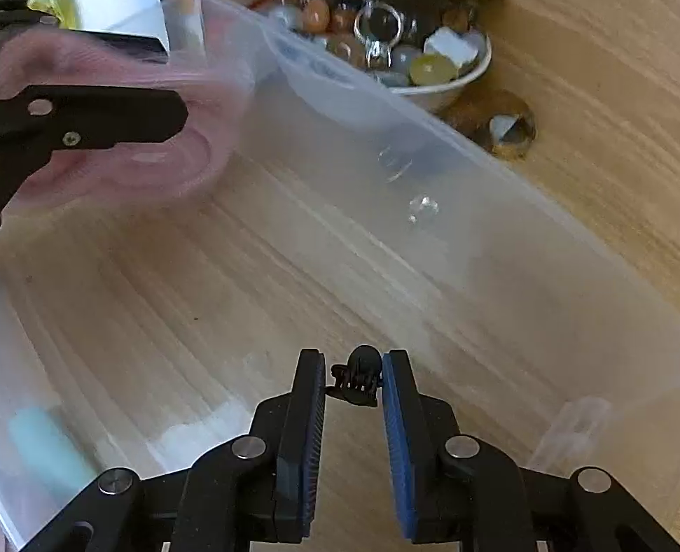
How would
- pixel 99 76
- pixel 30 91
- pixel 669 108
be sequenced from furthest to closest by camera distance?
pixel 669 108 > pixel 99 76 > pixel 30 91

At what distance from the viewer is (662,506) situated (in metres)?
0.131

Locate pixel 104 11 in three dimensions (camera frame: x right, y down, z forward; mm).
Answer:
(-159, -174, 217)

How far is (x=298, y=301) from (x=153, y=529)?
0.377 feet

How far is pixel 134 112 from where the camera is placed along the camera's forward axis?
0.113m

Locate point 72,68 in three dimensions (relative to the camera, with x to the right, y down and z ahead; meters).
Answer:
(-0.082, -0.062, 0.101)

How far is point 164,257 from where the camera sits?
17.7 cm

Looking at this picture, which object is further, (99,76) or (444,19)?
(444,19)

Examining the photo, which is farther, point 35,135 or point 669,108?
point 669,108

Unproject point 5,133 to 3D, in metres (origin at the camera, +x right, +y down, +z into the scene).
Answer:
(-0.084, -0.035, 0.080)

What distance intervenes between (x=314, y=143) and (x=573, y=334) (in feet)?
0.477

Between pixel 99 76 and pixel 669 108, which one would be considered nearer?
pixel 99 76

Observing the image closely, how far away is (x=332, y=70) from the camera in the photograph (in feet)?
0.430

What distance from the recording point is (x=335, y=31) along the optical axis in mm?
164

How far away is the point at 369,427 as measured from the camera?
0.150m

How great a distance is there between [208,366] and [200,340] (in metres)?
0.011

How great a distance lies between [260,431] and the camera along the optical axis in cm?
8.4

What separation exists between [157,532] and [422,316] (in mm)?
128

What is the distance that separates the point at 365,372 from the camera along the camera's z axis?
119 millimetres

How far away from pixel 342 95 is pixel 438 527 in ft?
0.422

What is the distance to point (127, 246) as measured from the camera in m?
0.178

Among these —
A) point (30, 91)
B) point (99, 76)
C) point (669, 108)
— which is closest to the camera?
point (30, 91)

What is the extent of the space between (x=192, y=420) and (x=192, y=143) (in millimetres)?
104
